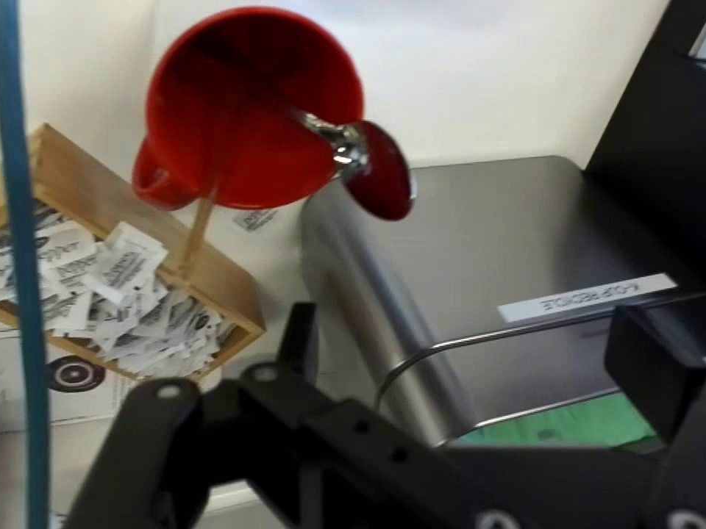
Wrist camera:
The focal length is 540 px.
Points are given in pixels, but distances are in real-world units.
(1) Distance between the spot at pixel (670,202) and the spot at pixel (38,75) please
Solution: Estimated: 16.0 in.
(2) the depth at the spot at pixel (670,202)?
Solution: The spot at pixel (670,202) sits about 15.0 in away.
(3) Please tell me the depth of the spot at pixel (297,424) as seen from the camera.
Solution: I'd estimate 3.7 in.
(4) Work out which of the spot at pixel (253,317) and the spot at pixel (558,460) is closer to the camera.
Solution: The spot at pixel (558,460), I think.
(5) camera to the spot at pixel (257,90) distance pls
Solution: Estimated at 10.5 in.
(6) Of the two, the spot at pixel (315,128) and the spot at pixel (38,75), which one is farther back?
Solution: The spot at pixel (38,75), I'd say.
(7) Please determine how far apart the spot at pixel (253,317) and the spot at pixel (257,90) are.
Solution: Best guess: 6.5 in.
